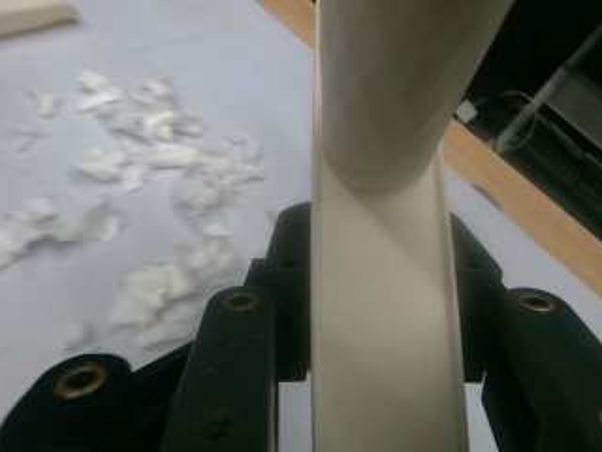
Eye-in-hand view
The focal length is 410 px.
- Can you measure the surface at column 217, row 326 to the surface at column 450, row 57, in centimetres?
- 5.5 centimetres
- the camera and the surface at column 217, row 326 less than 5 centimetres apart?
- No
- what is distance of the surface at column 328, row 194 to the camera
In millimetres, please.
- 88 millimetres
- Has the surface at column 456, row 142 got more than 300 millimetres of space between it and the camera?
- Yes
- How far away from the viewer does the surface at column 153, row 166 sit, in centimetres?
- 27.4 centimetres
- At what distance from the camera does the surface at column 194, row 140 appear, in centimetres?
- 29.5 centimetres
